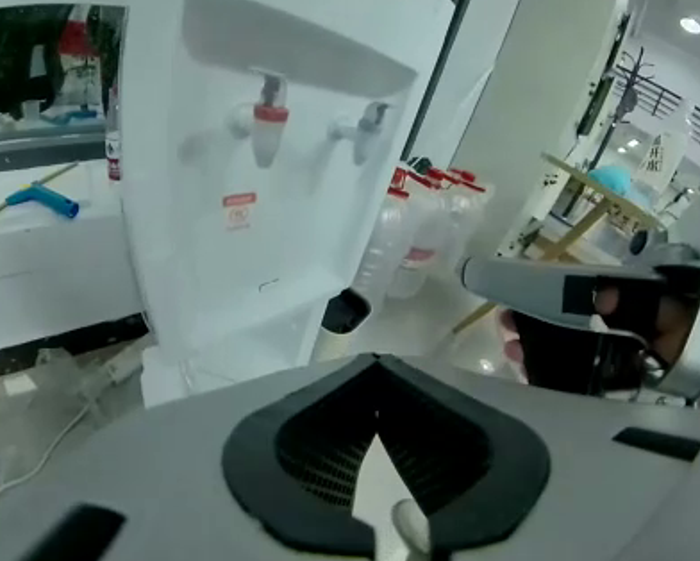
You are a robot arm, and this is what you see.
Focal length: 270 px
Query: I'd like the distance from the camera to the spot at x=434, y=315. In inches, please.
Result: It's 42.7 in away.
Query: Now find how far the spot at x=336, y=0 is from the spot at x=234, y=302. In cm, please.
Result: My estimate is 33.7 cm.
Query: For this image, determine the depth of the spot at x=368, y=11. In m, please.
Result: That's 0.148 m.
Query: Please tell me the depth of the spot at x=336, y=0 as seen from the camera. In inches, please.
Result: It's about 5.1 in away.
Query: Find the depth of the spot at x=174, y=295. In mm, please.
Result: Its depth is about 229 mm.
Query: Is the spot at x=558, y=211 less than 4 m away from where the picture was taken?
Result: yes
